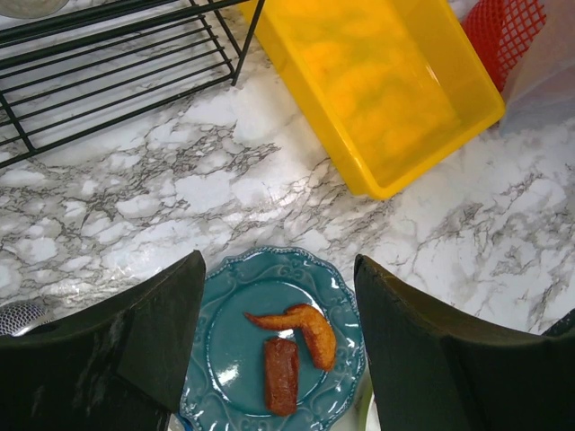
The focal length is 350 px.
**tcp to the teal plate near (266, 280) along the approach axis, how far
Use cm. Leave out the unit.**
10.8

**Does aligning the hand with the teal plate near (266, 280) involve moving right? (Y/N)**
N.

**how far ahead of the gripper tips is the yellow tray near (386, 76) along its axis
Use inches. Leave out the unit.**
14.6

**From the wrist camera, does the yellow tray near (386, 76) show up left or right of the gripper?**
right

